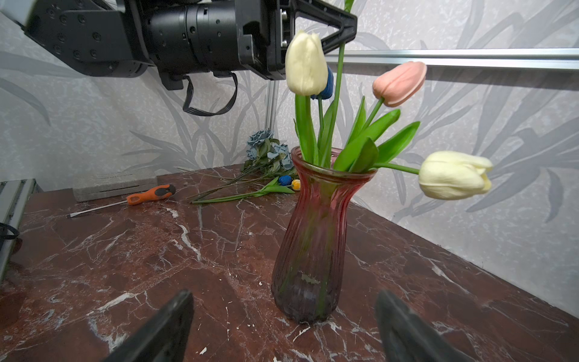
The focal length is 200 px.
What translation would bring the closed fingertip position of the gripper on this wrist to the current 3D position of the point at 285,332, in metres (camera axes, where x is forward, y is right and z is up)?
(0.177, 0.005, -0.137)

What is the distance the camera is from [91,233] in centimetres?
37.9

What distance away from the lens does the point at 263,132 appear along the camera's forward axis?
0.70 m

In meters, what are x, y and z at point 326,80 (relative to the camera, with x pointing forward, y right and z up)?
(0.171, 0.037, 0.081)

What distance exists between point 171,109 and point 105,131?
18.7 centimetres

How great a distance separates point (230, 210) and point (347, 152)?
0.37 m

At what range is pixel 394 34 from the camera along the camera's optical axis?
535mm

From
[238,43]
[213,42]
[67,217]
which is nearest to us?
[238,43]

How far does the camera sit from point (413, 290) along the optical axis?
36.5cm

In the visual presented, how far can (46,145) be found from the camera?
51.0 centimetres

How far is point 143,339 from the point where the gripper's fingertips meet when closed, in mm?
52

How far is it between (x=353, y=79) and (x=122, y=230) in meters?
0.70

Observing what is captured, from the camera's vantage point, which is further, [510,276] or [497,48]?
[510,276]

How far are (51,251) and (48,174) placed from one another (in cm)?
32.6

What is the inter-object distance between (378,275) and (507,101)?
423mm

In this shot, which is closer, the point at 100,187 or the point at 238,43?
the point at 238,43

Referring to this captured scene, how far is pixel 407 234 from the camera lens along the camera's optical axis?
1.722ft

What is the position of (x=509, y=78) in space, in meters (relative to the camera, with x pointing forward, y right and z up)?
(0.406, 0.455, 0.194)

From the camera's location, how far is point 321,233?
0.24 meters

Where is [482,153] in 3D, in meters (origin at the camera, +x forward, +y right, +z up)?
(0.452, 0.446, 0.060)

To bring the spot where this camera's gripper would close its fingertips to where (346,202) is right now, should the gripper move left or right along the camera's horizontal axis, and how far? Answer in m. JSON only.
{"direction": "right", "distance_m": 0.074}

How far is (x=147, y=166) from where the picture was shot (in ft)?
2.21

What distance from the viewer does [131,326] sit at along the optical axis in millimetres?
253

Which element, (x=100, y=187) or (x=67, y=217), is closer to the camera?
(x=67, y=217)

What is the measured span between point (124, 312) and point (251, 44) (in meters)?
0.34

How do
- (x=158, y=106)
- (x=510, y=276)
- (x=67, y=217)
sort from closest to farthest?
(x=67, y=217), (x=510, y=276), (x=158, y=106)

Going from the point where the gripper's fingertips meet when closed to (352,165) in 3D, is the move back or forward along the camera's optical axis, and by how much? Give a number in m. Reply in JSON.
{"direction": "forward", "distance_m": 0.107}
